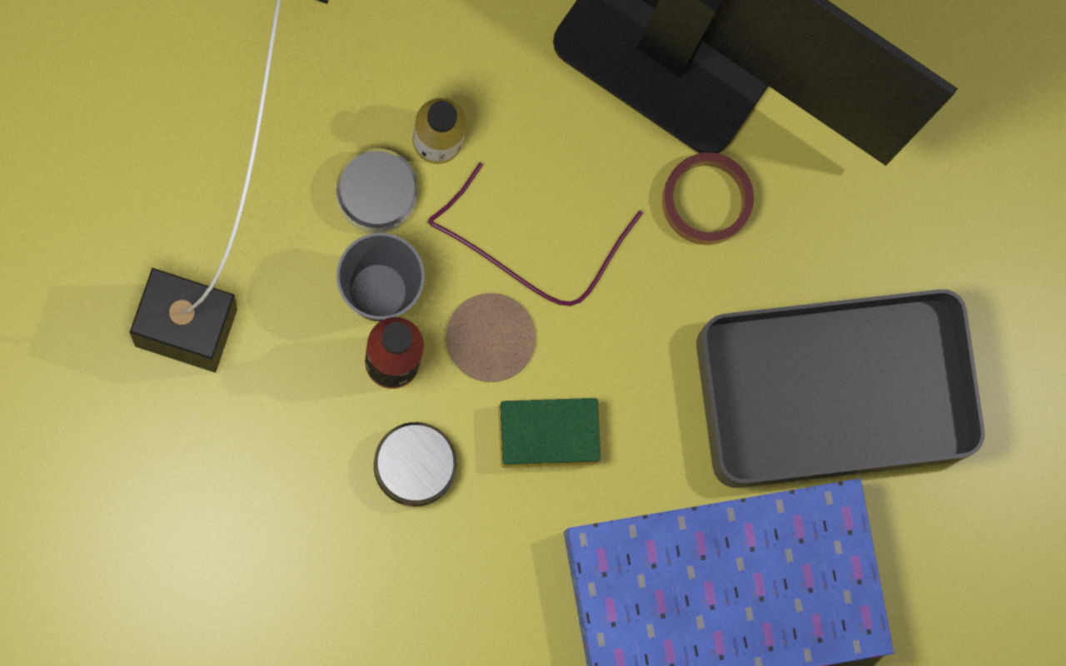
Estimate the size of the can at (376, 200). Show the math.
Actual size ≈ 8.8 cm
Endpoints: (376, 148), (376, 232)
Apparent size = 232 - 148 = 84 px
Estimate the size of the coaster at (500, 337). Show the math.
Actual size ≈ 9.3 cm
Endpoints: (446, 337), (535, 337)
Apparent size = 535 - 446 = 89 px
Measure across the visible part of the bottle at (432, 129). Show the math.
Actual size ≈ 5.1 cm
Endpoints: (414, 126), (463, 135)
Apparent size = √((463 - 414)² + (135 - 126)²) = 50 px
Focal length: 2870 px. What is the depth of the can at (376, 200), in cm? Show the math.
Distance from the camera = focal length · actual size / apparent size = 2870 · 8.8 / 84 = 300.7 cm
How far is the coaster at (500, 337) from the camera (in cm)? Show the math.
Distance from the camera = focal length · actual size / apparent size = 2870 · 9.3 / 89 = 299.9 cm
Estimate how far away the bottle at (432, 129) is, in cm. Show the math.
Distance from the camera = focal length · actual size / apparent size = 2870 · 5.1 / 50 = 292.7 cm
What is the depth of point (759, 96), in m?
3.04
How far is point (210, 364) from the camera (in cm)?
290.3
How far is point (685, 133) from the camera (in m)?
3.03
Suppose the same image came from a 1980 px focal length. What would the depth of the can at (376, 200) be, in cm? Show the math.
Distance from the camera = focal length · actual size / apparent size = 1980 · 8.8 / 84 = 207.4 cm
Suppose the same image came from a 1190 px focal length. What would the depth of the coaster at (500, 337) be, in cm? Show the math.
Distance from the camera = focal length · actual size / apparent size = 1190 · 9.3 / 89 = 124.3 cm
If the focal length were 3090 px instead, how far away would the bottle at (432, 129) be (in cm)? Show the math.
Distance from the camera = focal length · actual size / apparent size = 3090 · 5.1 / 50 = 315.2 cm
